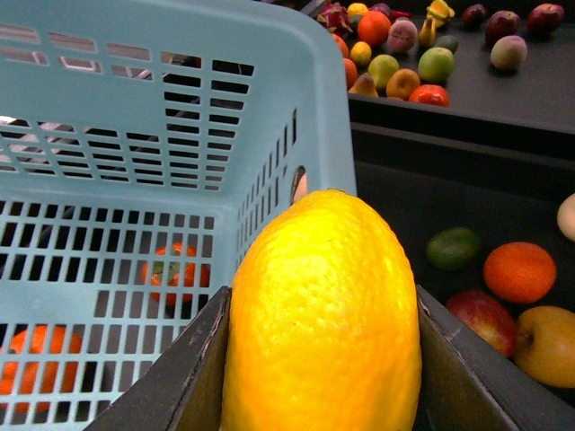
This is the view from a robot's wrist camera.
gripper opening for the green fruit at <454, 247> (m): 0.054
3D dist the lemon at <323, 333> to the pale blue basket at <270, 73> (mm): 179
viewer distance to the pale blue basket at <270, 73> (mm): 213
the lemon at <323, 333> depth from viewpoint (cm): 7.3
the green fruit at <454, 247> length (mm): 76
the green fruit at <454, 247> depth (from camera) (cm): 48.3
